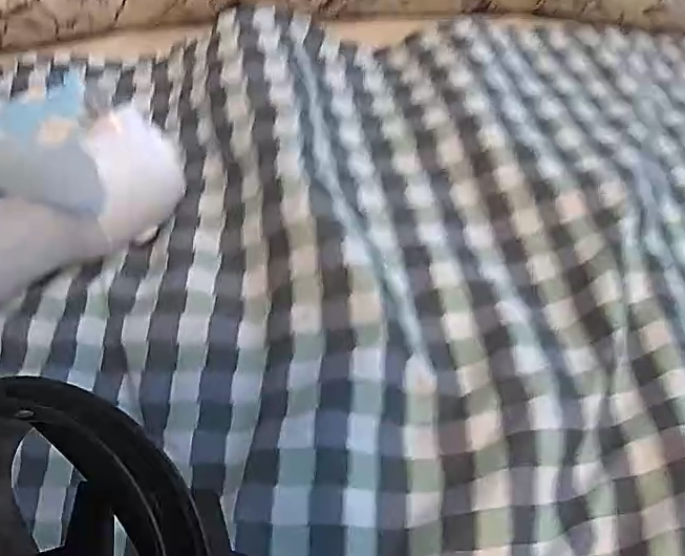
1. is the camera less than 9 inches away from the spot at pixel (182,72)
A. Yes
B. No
B
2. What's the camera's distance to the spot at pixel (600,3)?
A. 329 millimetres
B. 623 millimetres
A
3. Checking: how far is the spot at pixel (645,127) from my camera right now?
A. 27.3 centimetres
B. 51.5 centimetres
A
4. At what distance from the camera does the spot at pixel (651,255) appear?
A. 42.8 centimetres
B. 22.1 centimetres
B
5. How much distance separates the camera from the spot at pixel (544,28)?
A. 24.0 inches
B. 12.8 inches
B
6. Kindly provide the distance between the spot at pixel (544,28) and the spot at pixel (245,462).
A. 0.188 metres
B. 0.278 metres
B
